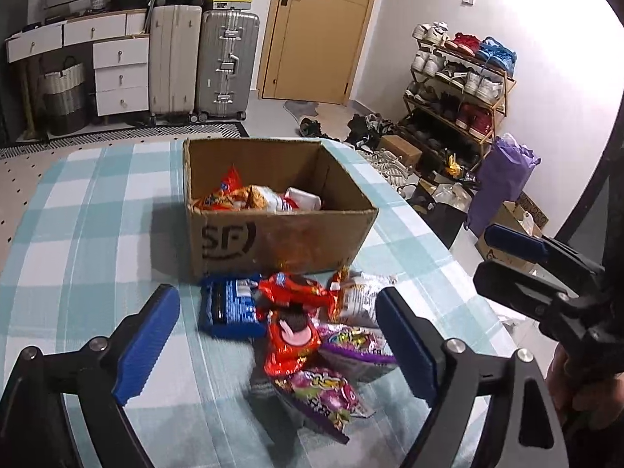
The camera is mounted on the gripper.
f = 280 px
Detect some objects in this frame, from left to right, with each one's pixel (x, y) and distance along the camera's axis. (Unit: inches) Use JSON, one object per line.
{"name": "white drawer desk", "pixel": [120, 48], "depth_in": 45.9}
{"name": "silver suitcase", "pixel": [175, 30], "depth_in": 48.1}
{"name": "red snack bag", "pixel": [219, 199], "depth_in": 12.2}
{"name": "silver suitcase", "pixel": [229, 38], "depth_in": 53.6}
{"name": "blue snack package", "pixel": [230, 311], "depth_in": 9.8}
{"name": "brown cardboard box", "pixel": [247, 241], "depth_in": 10.4}
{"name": "red snack bag", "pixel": [282, 289], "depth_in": 10.1}
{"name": "red snack bag", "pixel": [293, 337], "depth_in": 9.1}
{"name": "purple snack bag", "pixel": [324, 397], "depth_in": 6.7}
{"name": "purple snack bag", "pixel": [360, 353], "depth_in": 8.1}
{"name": "brown cardboard box", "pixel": [408, 155], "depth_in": 57.4}
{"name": "red shoe", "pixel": [466, 115], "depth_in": 47.8}
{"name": "red shoe", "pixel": [469, 45], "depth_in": 42.0}
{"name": "red shoe", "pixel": [481, 127], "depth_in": 45.3}
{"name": "purple plastic bag", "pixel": [503, 175], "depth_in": 40.8}

